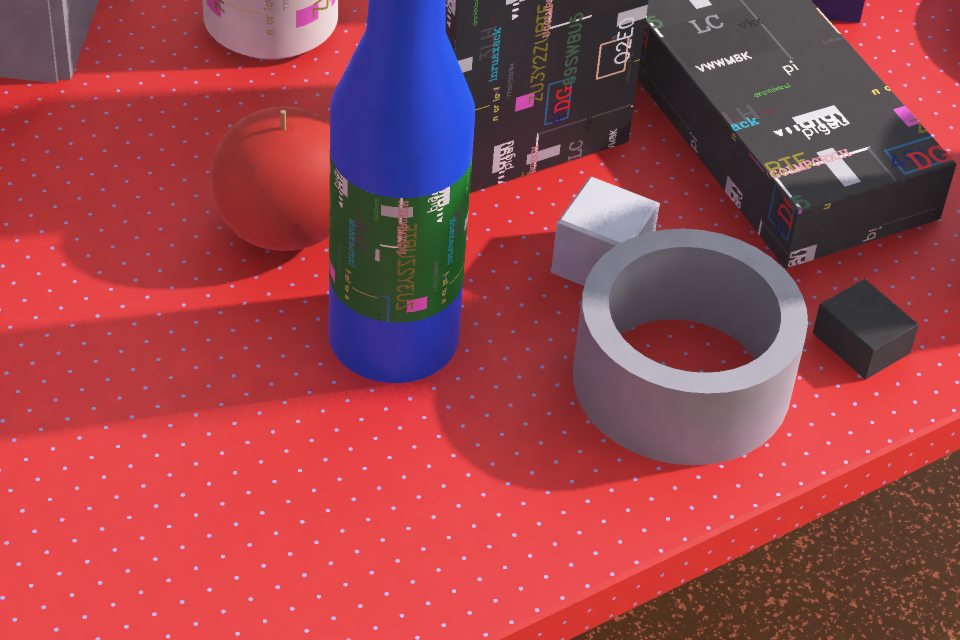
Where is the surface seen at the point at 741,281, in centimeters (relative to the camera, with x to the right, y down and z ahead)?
(11.8, -1.7, 98.4)

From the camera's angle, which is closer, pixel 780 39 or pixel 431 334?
pixel 431 334

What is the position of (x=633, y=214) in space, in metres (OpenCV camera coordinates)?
(0.071, -0.049, 1.011)

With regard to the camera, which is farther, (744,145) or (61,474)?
(744,145)

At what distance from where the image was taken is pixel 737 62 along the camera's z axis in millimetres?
1086

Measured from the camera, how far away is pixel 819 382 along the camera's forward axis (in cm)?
99.4

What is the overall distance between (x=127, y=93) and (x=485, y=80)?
0.201 metres

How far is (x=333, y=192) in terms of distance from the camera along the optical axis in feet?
3.016

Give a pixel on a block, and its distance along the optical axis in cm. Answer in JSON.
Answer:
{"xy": [598, 227], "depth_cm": 100.4}

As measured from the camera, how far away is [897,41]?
1.166m

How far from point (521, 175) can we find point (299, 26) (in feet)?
0.463

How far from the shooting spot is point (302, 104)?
1.105 m

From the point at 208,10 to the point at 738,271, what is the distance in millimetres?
321

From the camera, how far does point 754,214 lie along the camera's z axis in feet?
3.462

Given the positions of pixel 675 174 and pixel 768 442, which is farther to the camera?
pixel 675 174

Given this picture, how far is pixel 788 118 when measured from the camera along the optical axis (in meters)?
1.060

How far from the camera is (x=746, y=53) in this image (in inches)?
42.98

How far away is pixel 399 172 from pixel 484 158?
173 mm
